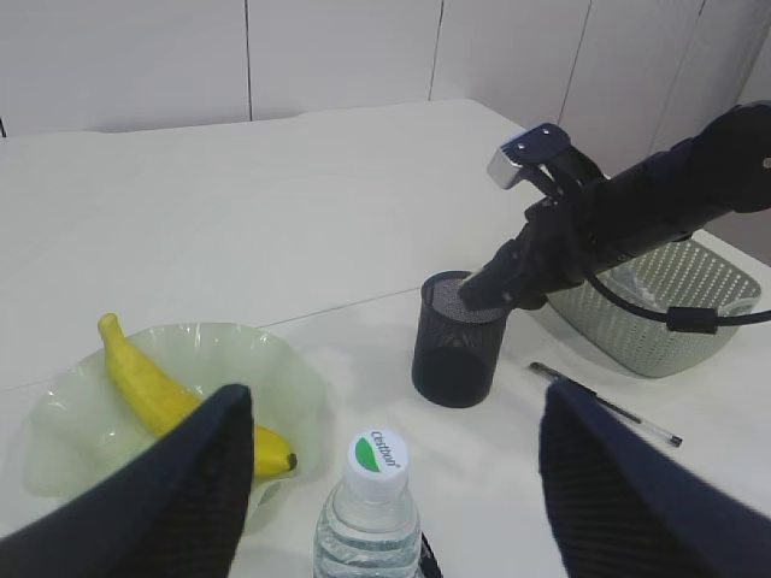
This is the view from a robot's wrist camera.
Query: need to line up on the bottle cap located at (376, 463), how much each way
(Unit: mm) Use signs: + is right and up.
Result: [-8, -118]
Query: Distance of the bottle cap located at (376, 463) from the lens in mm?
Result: 287
